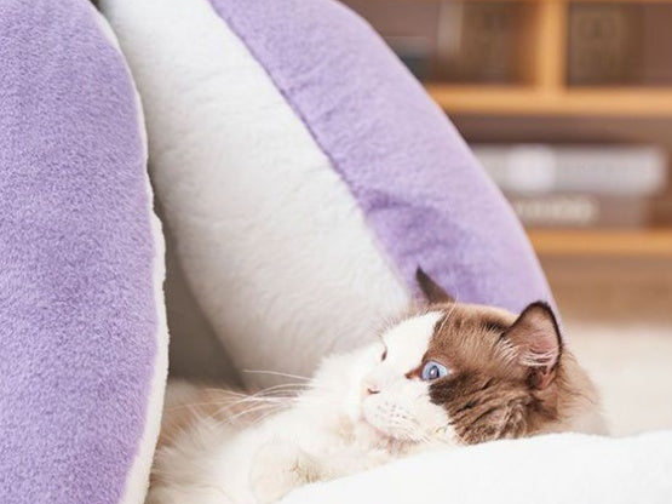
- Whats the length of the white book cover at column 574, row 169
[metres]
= 0.242
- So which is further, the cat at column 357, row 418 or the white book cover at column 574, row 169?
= white book cover
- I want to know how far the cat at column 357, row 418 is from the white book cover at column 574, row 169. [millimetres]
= 1484
